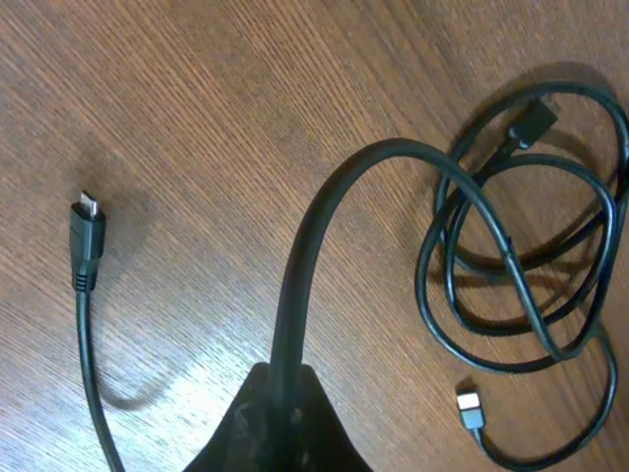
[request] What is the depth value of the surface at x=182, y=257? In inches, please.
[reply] about 7.6 in
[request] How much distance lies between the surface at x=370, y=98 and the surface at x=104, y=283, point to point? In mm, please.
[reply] about 146 mm
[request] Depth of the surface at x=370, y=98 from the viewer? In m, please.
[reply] about 0.193 m
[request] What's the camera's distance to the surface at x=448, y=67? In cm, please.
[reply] about 19.9 cm
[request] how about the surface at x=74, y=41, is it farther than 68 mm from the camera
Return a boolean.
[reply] true
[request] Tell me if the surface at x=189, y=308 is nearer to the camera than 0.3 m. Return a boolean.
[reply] true
